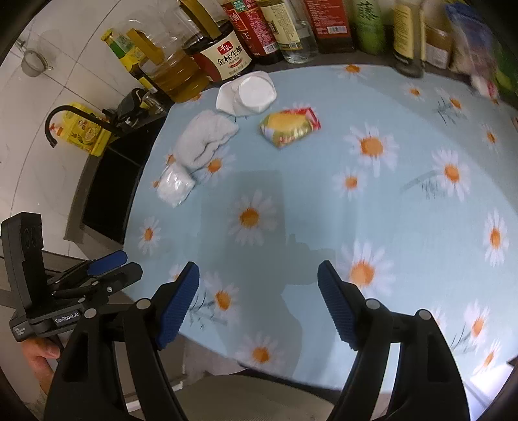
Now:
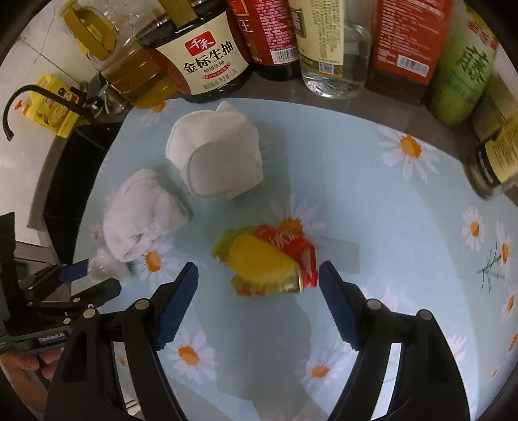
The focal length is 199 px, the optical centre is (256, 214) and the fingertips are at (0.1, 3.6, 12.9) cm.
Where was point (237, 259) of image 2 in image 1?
[273, 122]
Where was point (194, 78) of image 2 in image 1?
[223, 68]
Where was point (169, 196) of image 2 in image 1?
[226, 117]
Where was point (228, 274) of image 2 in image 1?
[270, 133]
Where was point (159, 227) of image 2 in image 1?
[220, 134]
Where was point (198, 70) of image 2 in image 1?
[226, 63]
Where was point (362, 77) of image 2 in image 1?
[315, 48]
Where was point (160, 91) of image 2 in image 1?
[193, 89]
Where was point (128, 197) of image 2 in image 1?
[199, 121]
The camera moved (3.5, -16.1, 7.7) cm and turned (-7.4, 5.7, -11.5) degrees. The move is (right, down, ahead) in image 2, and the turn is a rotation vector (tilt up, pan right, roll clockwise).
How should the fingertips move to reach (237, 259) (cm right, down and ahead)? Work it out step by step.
Match in image 1: (273, 122)
Lens distortion: too large to triangulate
Estimated depth ≈ 12.7 cm
Right of the camera = (x - centre x) * depth / focal length = (237 - 256) * 12.7 / 199 = -1.2 cm
Down from the camera = (y - centre y) * depth / focal length = (259 - 214) * 12.7 / 199 = 2.9 cm
From the fingertips = (right, down, depth) - fingertips = (-1.2, 2.9, 12.7) - (0.1, 3.6, 12.9) = (-1.3, -0.7, -0.2) cm
Between the fingers? yes
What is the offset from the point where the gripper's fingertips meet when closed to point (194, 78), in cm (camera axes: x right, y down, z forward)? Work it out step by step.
Match in image 1: (223, 68)
Lens distortion: too large to triangulate
Estimated depth ≈ 16.0 cm
Right of the camera ≈ -6.3 cm
Down from the camera ≈ -13.8 cm
From the fingertips = (right, down, depth) - fingertips = (-6.3, -13.8, 16.0) - (0.1, 3.6, 12.9) = (-6.4, -17.4, 3.1) cm
Between the fingers? no
